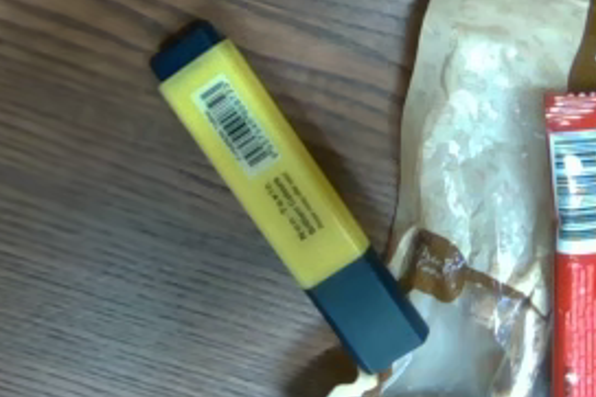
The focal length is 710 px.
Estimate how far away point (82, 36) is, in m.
0.22
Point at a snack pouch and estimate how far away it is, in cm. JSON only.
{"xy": [559, 16], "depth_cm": 20.2}
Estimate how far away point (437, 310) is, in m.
0.21
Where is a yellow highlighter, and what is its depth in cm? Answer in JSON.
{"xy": [218, 97], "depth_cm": 20.4}
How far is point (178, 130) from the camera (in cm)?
22.2
